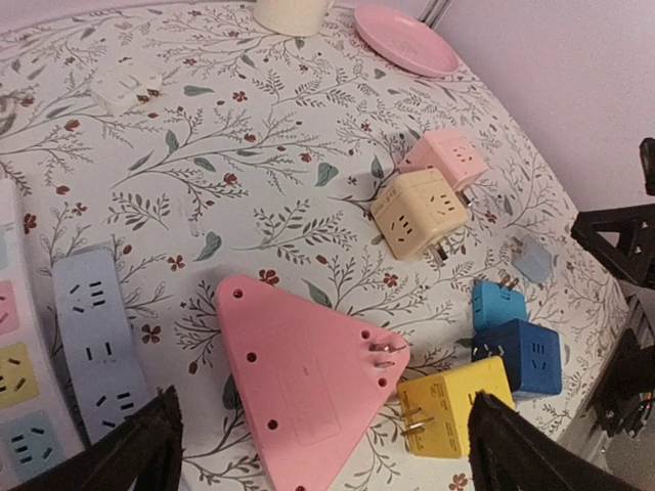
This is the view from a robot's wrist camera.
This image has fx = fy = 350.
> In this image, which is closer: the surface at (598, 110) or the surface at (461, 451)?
The surface at (461, 451).
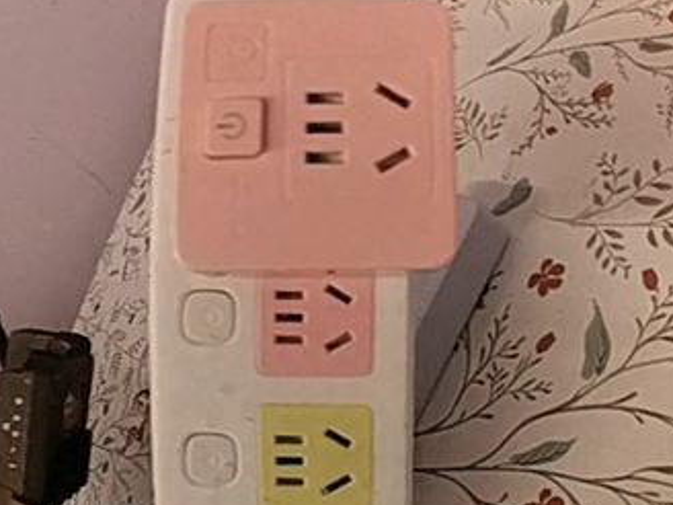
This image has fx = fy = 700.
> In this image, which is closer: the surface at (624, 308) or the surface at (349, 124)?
The surface at (349, 124).
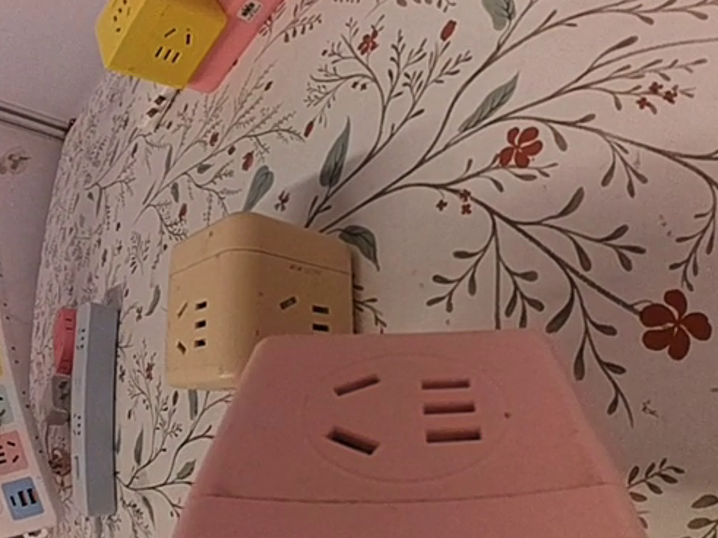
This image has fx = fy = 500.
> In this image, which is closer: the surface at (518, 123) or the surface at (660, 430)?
The surface at (660, 430).
